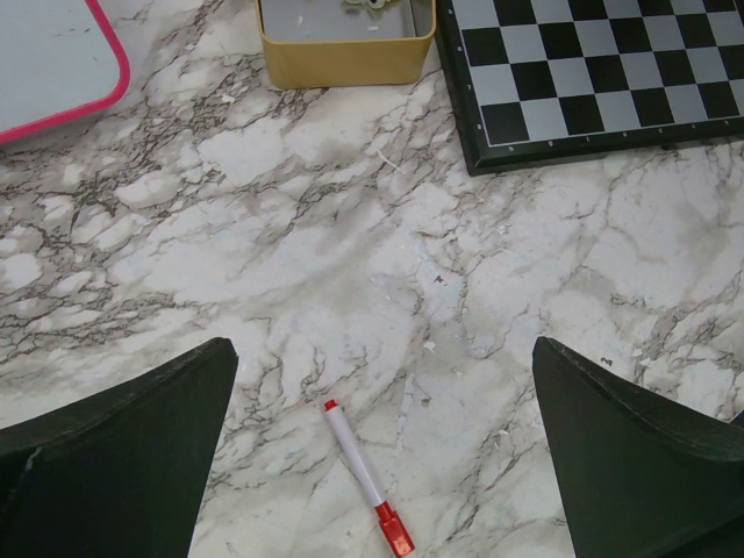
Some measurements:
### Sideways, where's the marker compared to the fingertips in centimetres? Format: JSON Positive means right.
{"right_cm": 0.1}

